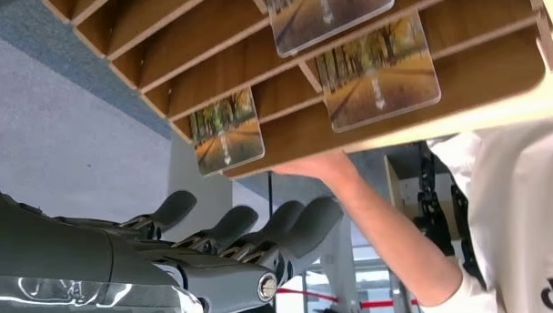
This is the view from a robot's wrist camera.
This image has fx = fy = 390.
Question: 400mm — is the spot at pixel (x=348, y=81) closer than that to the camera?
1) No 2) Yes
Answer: 2

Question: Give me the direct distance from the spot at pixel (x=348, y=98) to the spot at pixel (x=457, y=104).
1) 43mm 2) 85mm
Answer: 1

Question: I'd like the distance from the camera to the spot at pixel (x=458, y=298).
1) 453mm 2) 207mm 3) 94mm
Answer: 1

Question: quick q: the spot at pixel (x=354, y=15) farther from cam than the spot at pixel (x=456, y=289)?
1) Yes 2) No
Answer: 2

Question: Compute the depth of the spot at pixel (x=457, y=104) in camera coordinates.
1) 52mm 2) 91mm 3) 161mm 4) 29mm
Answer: 3

